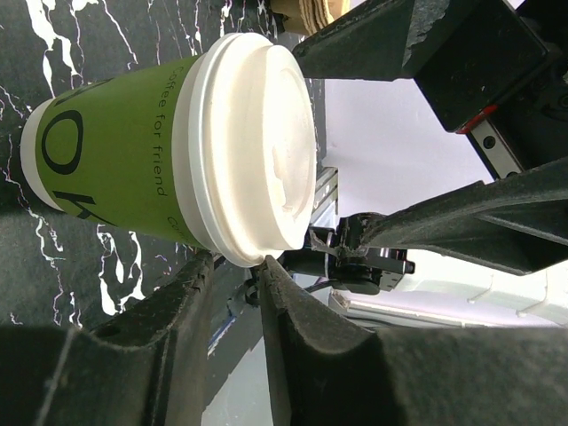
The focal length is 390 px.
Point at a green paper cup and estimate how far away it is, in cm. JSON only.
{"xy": [168, 153], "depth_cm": 12.5}
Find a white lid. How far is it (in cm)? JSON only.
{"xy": [251, 113], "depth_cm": 11.9}
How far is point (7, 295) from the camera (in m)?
0.176
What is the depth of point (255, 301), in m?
0.416
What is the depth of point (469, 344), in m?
0.032
